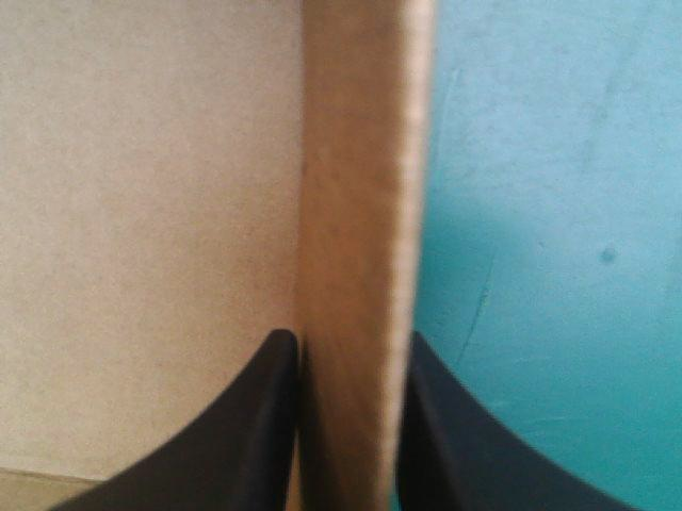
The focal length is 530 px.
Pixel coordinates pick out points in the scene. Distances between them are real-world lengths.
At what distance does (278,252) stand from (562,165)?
0.085 metres

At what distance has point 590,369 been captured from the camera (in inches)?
6.41

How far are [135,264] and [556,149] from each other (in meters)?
0.127

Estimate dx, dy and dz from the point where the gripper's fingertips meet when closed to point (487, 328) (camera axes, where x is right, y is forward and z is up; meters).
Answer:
(0.044, 0.039, 0.002)

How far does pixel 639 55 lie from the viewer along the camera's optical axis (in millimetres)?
142

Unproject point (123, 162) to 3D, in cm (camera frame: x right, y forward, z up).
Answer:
(-6.2, 15.3, 2.0)

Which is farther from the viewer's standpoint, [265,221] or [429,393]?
[265,221]

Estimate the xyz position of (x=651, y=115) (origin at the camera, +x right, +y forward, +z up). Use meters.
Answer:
(0.085, 0.145, 0.031)

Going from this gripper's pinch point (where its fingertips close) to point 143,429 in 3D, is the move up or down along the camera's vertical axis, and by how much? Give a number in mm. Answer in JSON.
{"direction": "down", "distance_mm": 33}

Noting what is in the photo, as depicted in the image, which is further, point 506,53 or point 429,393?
point 506,53

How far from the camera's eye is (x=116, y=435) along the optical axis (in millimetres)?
175

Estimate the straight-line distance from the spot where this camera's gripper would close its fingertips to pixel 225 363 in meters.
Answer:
0.058

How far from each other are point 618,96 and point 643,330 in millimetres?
70

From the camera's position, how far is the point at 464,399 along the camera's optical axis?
8.9 cm

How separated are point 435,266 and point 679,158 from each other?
0.073 metres

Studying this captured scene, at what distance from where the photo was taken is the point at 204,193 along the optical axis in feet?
0.507

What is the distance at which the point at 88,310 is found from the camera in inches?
6.45

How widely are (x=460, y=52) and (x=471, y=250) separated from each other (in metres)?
0.056

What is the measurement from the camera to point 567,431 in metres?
0.168

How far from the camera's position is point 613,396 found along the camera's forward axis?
165 millimetres

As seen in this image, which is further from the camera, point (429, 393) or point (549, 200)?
point (549, 200)

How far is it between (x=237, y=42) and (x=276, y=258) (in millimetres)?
62

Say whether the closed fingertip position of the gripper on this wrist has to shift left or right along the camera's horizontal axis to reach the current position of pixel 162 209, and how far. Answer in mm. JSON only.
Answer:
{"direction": "left", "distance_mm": 54}

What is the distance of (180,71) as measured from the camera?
14.6 cm

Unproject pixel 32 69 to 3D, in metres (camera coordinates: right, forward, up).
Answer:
(-0.085, 0.148, 0.045)
